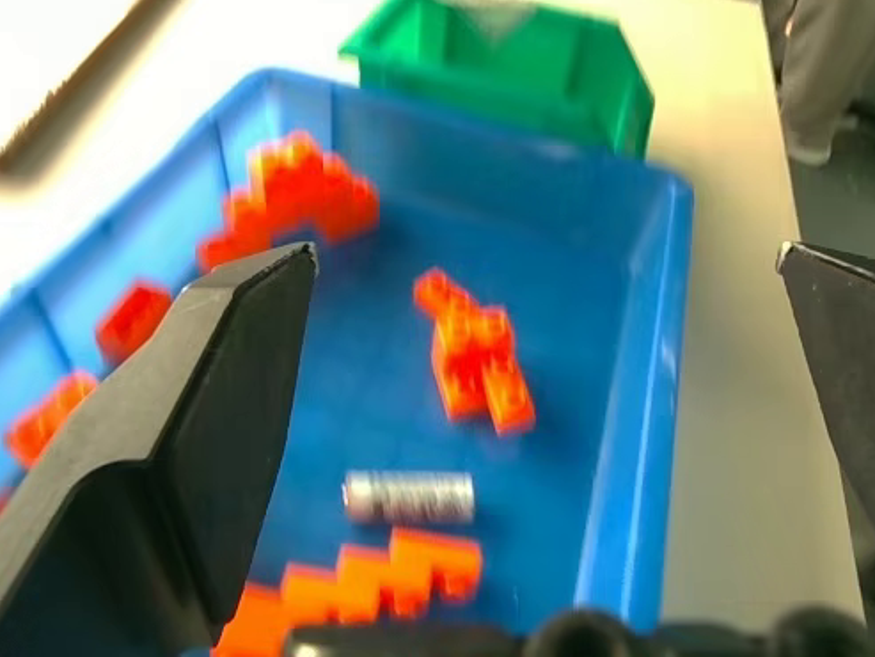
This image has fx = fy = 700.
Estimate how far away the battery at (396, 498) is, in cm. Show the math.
Real size: about 4.4 cm
Opposite edges: (343, 498), (474, 498)
Size in pixels = 474 - 343 = 131 px
Distance from the camera = focal length * real size / size in pixels = 700 * 4.4 / 131 = 23.5 cm
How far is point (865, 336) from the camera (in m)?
0.078
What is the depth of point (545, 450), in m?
0.265
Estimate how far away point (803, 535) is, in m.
0.253
